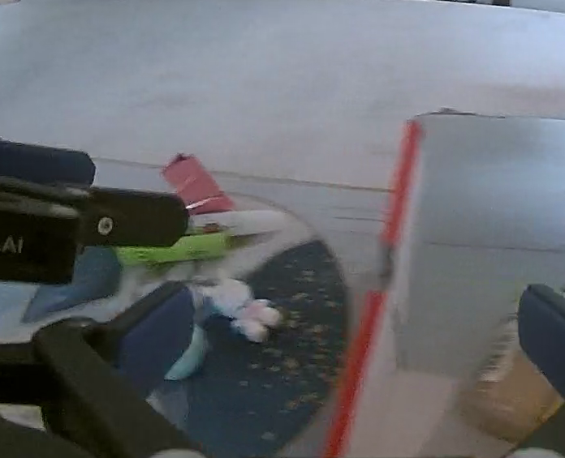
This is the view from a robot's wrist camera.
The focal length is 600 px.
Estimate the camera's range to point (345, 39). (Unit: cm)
I'd estimate 60.2cm.
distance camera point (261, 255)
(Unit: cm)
Roughly 43.2cm.
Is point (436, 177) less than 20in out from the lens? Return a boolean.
true
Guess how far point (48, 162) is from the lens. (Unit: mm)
Around 238mm.
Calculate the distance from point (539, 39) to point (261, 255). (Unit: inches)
Roughly 14.1in in a straight line.
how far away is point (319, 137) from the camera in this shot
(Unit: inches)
The depth is 19.9in.
